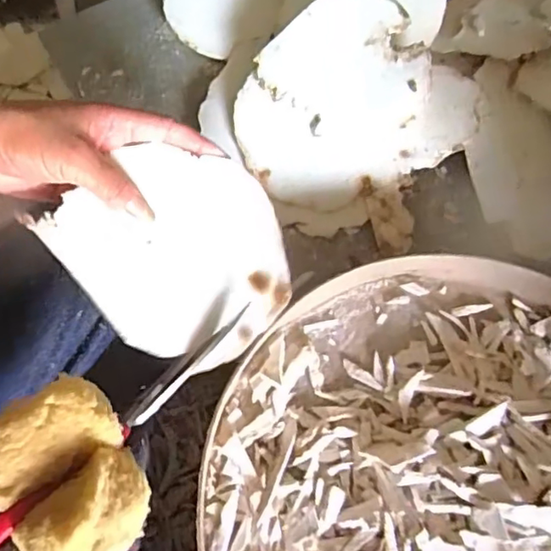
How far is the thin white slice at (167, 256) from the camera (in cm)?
34.9
